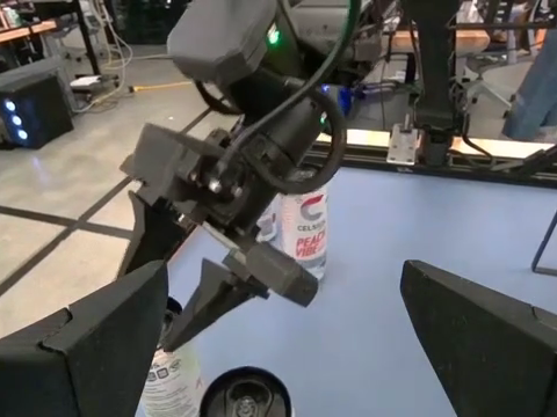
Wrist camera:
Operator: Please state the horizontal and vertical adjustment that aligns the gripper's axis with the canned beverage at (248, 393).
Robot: 1.2 centimeters left, 13.7 centimeters down
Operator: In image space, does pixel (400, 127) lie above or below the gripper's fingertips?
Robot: Above
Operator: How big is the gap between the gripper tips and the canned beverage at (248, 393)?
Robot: Roughly 16.4 centimeters
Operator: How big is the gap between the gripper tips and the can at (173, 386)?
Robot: Roughly 25.7 centimeters
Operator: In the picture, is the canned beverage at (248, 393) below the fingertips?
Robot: Yes
